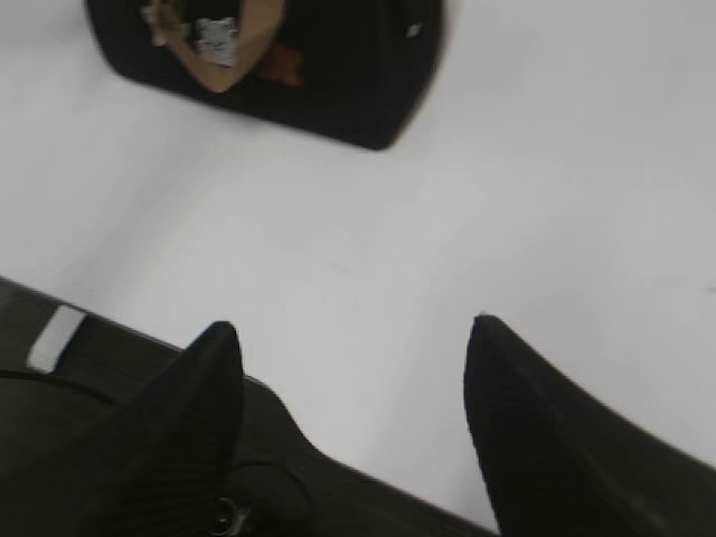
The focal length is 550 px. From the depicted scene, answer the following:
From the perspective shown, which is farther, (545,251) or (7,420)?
(7,420)

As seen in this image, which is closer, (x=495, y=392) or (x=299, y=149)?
(x=495, y=392)

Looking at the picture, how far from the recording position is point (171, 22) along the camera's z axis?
399mm

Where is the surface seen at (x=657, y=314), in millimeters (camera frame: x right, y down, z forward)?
(189, 43, 353)

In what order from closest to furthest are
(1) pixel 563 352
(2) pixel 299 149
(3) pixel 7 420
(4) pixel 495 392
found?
(4) pixel 495 392, (1) pixel 563 352, (2) pixel 299 149, (3) pixel 7 420

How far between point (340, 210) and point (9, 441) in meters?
1.151

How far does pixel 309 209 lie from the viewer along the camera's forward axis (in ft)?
1.370

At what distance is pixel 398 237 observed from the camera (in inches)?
15.70

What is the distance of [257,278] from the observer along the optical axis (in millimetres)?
392

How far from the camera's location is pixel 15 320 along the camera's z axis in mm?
1319

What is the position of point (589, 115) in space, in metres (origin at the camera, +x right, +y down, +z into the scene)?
(0.182, -0.105, 0.440)

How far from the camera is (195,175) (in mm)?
443

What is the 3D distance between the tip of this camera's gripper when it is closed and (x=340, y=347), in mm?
244

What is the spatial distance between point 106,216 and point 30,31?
26.2cm

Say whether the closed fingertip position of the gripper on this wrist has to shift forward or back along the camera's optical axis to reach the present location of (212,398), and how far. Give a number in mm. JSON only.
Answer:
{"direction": "back", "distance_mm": 24}

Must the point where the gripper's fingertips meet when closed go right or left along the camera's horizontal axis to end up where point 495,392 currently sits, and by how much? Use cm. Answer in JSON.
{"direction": "right", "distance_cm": 2.6}

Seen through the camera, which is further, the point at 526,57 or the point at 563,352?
the point at 526,57

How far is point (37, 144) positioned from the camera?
472 mm

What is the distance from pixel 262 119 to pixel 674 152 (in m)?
0.323

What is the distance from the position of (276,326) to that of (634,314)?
0.234 m

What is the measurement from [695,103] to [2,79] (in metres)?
0.606

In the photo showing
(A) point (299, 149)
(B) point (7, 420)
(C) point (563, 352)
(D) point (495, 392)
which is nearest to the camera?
(D) point (495, 392)

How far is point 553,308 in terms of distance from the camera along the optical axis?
0.362m

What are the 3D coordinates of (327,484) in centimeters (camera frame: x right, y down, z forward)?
(-6.4, 45.3, 105.6)

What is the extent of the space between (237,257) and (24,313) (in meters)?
1.176

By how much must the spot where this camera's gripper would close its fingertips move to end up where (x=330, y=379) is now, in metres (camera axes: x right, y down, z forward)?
(-0.018, 0.059, 0.230)

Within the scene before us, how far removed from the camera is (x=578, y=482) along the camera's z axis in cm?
6.8
